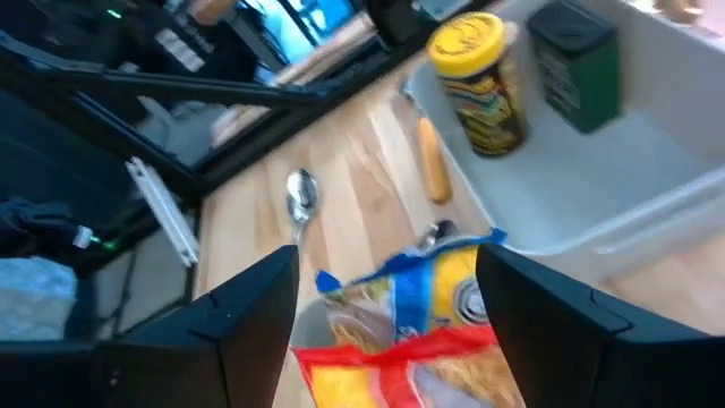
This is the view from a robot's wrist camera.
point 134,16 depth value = 142.3 centimetres
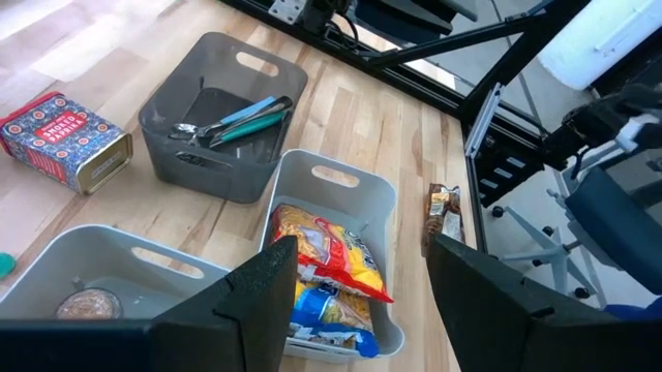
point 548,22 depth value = 55.2 centimetres
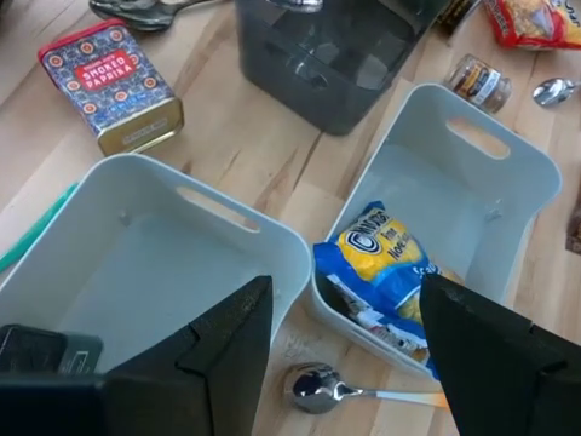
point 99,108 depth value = 27.6 centimetres
